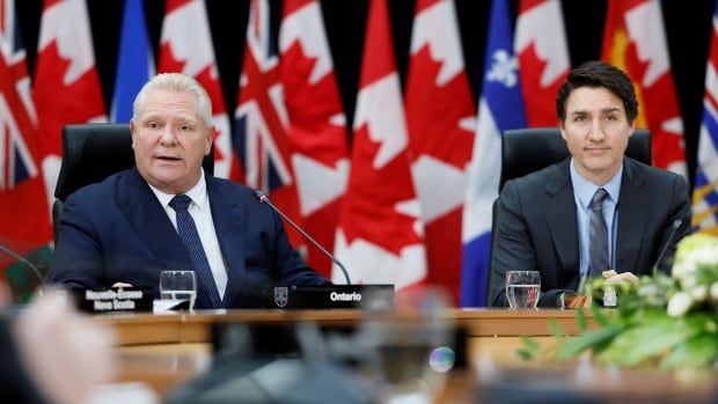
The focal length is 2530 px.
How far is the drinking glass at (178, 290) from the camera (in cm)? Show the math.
Edges: (177, 270), (177, 309)
Real size parallel to the image plane: about 10.2 cm
Apparent size = 309 - 270 = 39 px
Depth = focal length * real size / apparent size = 2530 * 10.2 / 39 = 661.7 cm
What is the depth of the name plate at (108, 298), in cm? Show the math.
Edges: (75, 300), (154, 298)
Real size parallel to the image plane: about 18.7 cm
Apparent size = sqrt((154 - 75)^2 + (300 - 298)^2) = 79 px
Depth = focal length * real size / apparent size = 2530 * 18.7 / 79 = 598.9 cm
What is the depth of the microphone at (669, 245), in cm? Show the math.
Edges: (680, 218), (655, 272)
Real size parallel to the image plane: about 19.7 cm
Apparent size = sqrt((680 - 655)^2 + (272 - 218)^2) = 60 px
Depth = focal length * real size / apparent size = 2530 * 19.7 / 60 = 830.7 cm
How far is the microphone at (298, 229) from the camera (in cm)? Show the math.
Edges: (256, 189), (351, 281)
Real size parallel to the image plane: about 41.0 cm
Apparent size = sqrt((351 - 256)^2 + (281 - 189)^2) = 132 px
Depth = focal length * real size / apparent size = 2530 * 41.0 / 132 = 785.8 cm
